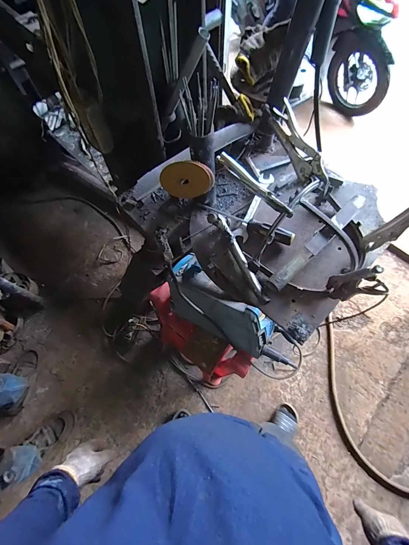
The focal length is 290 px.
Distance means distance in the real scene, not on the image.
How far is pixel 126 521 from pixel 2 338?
1.375 meters

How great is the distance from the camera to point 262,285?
60.1 cm

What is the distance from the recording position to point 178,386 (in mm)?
1299

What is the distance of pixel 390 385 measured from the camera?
1.272 meters

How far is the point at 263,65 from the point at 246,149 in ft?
0.707

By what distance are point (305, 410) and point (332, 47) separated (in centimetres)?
227.4

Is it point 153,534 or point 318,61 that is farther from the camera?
point 318,61

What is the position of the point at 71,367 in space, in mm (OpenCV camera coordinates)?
(-624, 446, 1347)

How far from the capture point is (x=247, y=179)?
54.9 centimetres

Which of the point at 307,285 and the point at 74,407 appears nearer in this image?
the point at 307,285

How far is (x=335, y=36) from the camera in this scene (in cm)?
191.3

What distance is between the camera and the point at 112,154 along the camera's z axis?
0.878m

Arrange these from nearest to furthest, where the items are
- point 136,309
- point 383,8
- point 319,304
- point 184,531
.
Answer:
point 184,531 < point 319,304 < point 136,309 < point 383,8

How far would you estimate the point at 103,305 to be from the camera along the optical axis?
4.694ft

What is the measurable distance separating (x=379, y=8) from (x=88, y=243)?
2061mm

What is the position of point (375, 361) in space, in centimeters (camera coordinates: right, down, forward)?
(77.9, 40.5, 131.0)

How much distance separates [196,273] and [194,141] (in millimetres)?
534

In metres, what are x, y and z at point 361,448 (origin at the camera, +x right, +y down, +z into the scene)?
(0.649, 0.727, 1.189)

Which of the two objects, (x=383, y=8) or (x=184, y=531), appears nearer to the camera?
(x=184, y=531)

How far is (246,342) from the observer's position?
99.8cm

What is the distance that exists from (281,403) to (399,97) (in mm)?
2244

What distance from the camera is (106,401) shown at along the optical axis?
128.1 cm

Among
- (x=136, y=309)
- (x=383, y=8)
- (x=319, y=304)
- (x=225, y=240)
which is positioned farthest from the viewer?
(x=383, y=8)
